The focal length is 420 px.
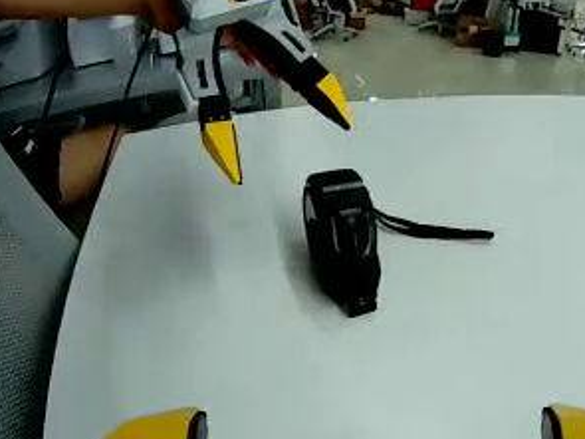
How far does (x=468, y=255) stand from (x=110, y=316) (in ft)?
1.05

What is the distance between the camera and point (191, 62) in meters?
0.32

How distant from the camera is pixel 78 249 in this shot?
414 millimetres

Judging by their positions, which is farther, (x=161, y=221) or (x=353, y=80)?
(x=353, y=80)

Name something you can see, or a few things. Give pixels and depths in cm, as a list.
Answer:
- tape measure [342, 237]: 29.4 cm

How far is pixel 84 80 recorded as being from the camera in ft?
3.62

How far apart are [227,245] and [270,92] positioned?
800 millimetres

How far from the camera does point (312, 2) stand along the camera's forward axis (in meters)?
4.12

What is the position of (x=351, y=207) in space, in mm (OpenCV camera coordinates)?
(42, -8, 296)

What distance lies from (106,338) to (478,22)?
5.09 meters

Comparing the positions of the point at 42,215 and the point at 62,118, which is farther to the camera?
the point at 62,118

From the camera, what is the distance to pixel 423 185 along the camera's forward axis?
458 millimetres

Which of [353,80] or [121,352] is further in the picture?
[353,80]

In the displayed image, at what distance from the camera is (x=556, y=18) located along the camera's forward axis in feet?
13.33

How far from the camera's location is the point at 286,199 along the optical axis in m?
0.45

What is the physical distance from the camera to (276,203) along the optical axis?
17.53 inches

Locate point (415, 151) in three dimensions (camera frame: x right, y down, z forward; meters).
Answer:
(0.159, -0.089, 0.527)

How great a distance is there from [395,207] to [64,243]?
351mm
